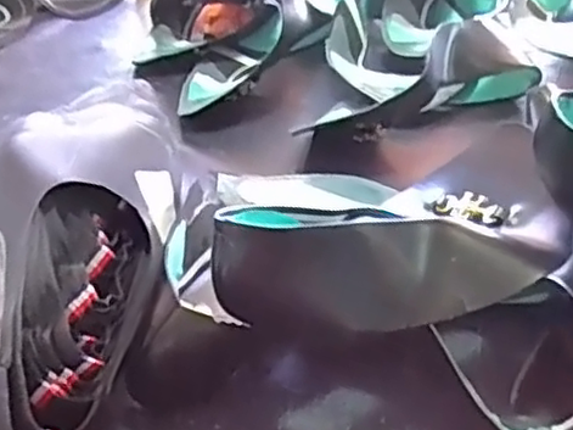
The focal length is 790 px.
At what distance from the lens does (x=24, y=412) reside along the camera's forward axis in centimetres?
38.2

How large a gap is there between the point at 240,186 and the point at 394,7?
388mm

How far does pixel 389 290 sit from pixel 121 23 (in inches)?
28.74

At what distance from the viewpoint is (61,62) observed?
3.072 ft

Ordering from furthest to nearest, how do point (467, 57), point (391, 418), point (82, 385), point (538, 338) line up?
1. point (467, 57)
2. point (538, 338)
3. point (391, 418)
4. point (82, 385)

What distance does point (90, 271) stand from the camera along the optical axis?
465 millimetres

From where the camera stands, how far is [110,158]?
51.0 centimetres

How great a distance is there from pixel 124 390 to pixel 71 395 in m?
0.070

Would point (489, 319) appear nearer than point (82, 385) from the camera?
No

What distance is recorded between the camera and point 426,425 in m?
0.442

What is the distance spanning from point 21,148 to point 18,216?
56mm

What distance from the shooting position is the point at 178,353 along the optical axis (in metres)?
0.450

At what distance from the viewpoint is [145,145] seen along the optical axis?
53.6 centimetres

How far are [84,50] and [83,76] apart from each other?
0.295 ft

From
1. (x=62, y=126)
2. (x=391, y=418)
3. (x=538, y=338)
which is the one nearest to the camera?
(x=391, y=418)

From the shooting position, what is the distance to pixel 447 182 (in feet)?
1.859

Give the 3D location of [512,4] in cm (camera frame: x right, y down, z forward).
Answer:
(23.7, -22.1, 81.3)

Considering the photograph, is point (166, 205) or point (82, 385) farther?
point (166, 205)

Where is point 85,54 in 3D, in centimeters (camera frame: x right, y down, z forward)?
(-24.0, -19.3, 96.3)

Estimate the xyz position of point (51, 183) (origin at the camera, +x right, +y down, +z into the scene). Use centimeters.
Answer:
(-14.1, -1.9, 48.6)

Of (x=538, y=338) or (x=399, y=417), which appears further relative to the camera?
(x=538, y=338)

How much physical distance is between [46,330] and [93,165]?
12.0cm

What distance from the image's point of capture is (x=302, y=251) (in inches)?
16.45
